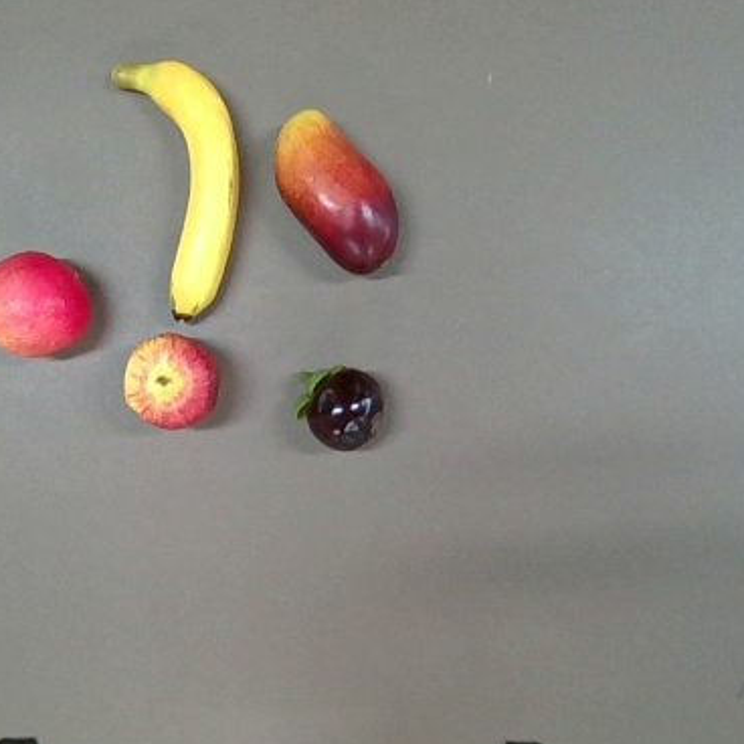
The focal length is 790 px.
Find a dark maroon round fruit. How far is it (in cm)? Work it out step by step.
Location: (342, 401)
Opposite edges: (298, 408), (381, 408)
Span in the image = 381 − 298 = 83 px
Actual span ≈ 6.3 cm
Depth = focal length × actual span / span in the image = 790 × 6.3 / 83 = 60.0 cm
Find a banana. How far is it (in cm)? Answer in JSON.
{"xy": [172, 83], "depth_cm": 55.7}
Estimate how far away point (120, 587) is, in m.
0.646
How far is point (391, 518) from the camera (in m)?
0.632
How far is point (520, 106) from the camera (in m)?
0.582
